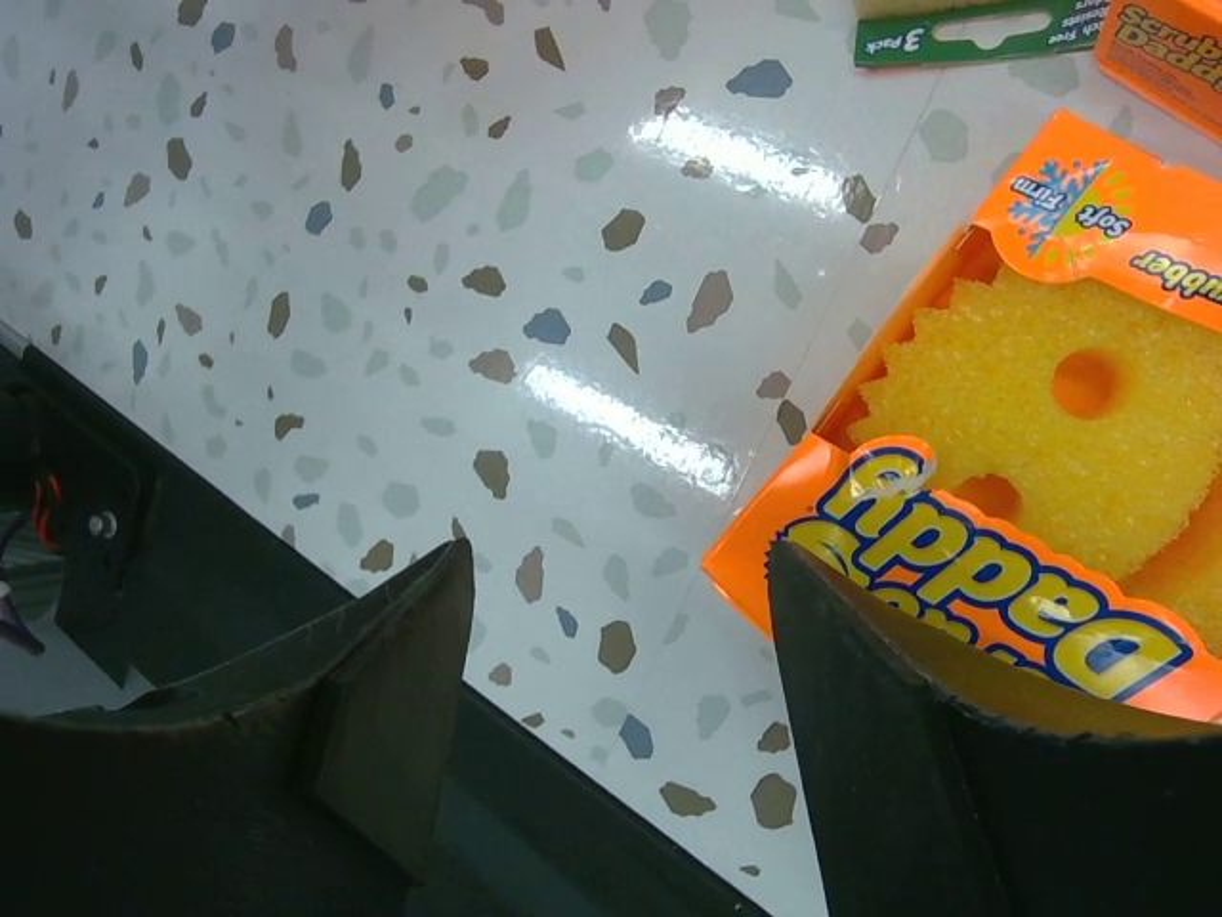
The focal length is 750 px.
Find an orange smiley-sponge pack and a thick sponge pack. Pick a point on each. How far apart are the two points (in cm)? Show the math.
Orange smiley-sponge pack: pixel (1007, 469), depth ≈ 16.7 cm
Thick sponge pack: pixel (1072, 396), depth ≈ 16.2 cm
Difference across the image ≈ 2.0 cm
Depth difference = 16.7 - 16.2 = 0.5 cm
Total distance = sqrt(difference across the image^2 + depth difference^2) = sqrt(2.0^2 + 0.5^2) = 2.1 cm
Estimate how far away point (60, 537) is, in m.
0.391
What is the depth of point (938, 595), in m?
0.173
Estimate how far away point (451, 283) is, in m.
0.278
